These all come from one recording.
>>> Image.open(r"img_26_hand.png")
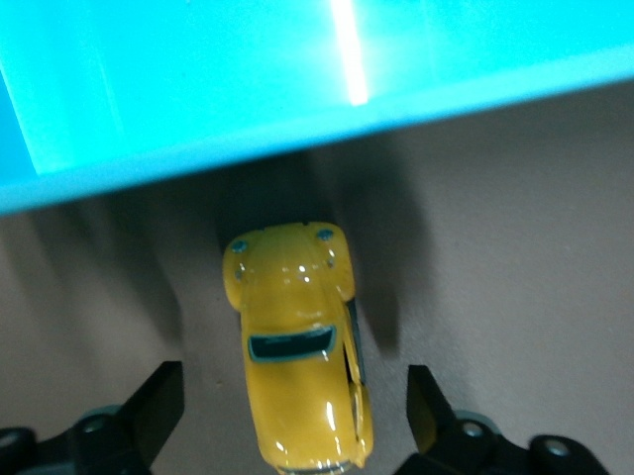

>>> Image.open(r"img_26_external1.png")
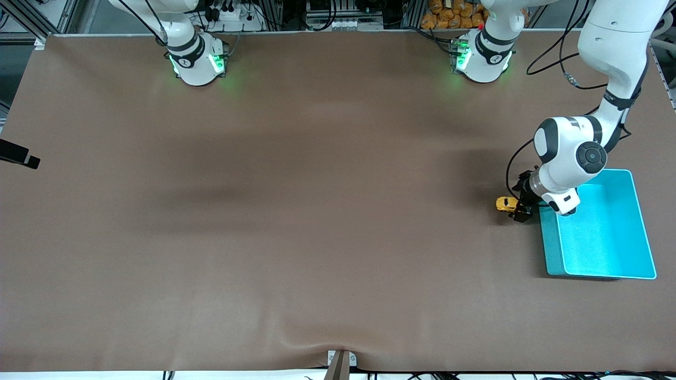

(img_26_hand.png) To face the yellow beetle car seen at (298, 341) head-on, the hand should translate 0 centimeters right and 3 centimeters up.
